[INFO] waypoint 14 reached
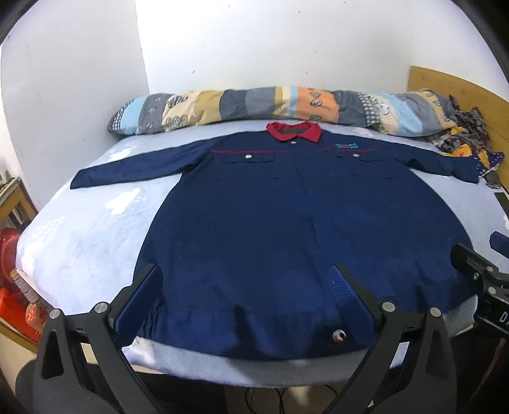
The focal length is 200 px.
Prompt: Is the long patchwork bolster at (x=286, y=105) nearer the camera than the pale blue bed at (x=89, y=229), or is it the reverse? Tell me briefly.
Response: Closer: the pale blue bed

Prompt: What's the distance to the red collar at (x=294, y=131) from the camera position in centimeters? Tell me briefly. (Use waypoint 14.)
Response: It's 57.3 cm away.

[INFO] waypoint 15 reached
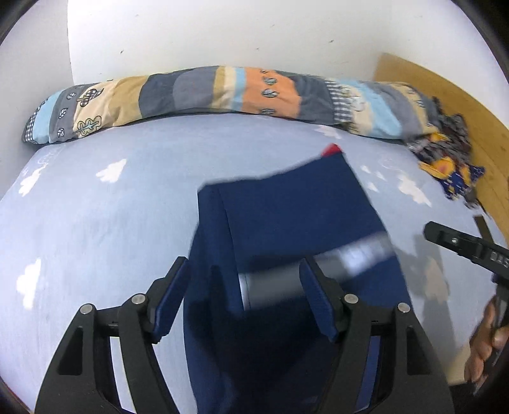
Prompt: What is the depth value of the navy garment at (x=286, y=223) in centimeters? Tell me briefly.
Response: 21.6 cm or so.

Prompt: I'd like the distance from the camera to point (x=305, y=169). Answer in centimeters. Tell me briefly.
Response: It's about 26.9 cm away.

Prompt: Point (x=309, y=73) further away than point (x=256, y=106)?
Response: yes

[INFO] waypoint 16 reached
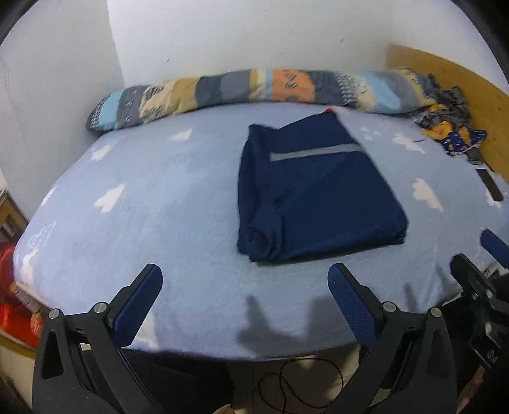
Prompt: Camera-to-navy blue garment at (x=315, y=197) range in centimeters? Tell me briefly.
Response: It's 27.0 cm away.

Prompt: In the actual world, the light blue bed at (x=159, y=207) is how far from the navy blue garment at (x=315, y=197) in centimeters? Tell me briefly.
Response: Around 26.7 cm, point to point.

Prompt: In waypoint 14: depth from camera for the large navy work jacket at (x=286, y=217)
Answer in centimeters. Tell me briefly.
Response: The depth is 27.9 cm.

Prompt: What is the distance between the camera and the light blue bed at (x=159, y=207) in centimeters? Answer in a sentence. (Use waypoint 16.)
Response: The camera is 33.8 cm from the light blue bed at (x=159, y=207).

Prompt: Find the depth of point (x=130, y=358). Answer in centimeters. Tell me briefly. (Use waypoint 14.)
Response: Somewhere near 14.5 cm.

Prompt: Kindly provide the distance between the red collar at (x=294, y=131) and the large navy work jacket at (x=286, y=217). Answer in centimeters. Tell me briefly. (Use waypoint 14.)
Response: 40.3 cm

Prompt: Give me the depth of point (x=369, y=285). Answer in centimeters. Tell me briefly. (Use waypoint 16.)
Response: It's 20.6 cm away.

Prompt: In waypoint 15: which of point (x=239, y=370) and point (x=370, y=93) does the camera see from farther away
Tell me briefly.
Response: Point (x=370, y=93) is the more distant one.

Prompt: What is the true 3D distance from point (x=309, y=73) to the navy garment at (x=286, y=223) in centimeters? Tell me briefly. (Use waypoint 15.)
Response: Roughly 107.3 cm.

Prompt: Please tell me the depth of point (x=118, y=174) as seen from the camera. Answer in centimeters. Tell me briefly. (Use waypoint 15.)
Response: Roughly 34.0 cm from the viewpoint.

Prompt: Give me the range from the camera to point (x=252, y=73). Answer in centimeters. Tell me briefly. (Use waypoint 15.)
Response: The depth is 49.6 cm.

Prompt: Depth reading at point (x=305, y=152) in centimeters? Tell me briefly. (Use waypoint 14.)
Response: The camera is 44.2 cm from point (x=305, y=152).

